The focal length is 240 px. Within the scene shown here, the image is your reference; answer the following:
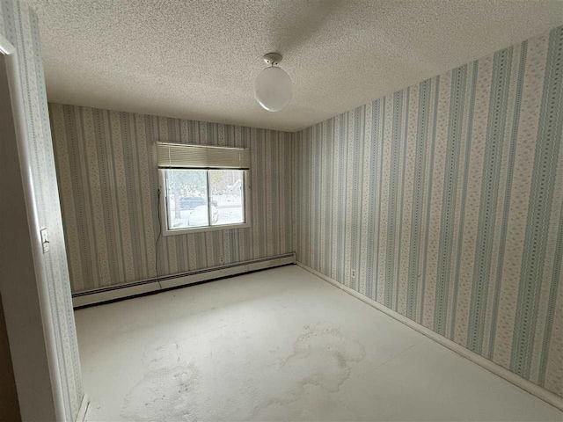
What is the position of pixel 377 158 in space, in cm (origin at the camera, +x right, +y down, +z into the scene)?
(100, -54, 245)

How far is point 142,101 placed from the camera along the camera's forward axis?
95.2 inches

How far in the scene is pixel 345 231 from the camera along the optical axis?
295 centimetres

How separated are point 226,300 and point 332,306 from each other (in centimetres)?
122

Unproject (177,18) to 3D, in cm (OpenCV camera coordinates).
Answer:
(-55, -101, 124)

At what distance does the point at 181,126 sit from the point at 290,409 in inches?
122

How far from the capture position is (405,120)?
7.09 ft

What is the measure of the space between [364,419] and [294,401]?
0.42 m

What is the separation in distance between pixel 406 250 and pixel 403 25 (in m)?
1.75

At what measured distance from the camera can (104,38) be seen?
140cm

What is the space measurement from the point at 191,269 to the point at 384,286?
2.46 m

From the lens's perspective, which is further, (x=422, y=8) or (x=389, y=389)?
(x=389, y=389)

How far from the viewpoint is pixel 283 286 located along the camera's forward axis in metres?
3.17

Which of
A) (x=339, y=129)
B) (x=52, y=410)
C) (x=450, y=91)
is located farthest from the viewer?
(x=339, y=129)

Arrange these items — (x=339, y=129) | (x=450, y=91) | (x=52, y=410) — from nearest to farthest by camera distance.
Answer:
(x=52, y=410)
(x=450, y=91)
(x=339, y=129)

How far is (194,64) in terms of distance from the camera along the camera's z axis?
171cm

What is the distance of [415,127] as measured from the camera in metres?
2.09

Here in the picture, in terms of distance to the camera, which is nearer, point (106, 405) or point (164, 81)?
point (106, 405)

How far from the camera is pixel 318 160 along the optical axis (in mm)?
3312

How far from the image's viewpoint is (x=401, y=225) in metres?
2.27

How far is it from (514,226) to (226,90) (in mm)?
2438

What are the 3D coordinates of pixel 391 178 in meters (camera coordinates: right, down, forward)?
(1.08, -0.31, 2.32)

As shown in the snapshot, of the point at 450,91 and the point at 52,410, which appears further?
the point at 450,91
